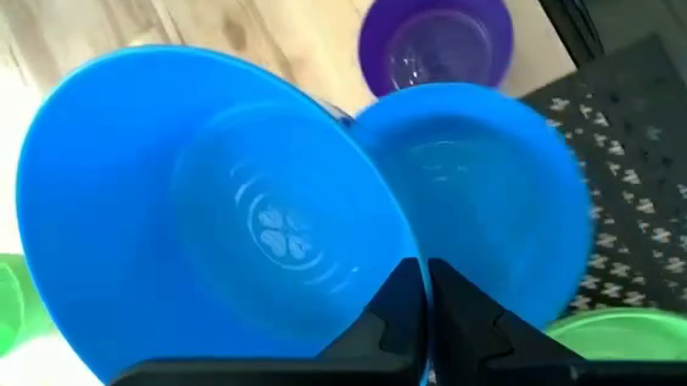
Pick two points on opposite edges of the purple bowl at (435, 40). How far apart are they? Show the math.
Physical size ~ 12.1 cm
Edge pixels: (358, 43), (512, 43)
Size in the image = 512 - 358 = 154 px
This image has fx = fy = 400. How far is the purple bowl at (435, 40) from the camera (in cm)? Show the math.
Distance = focal length * physical size / size in the image = 400 * 12.1 / 154 = 31.4 cm
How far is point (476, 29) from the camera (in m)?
0.326
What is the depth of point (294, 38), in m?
0.378
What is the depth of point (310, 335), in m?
0.149
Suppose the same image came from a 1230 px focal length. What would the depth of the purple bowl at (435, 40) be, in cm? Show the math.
Distance = focal length * physical size / size in the image = 1230 * 12.1 / 154 = 96.6 cm
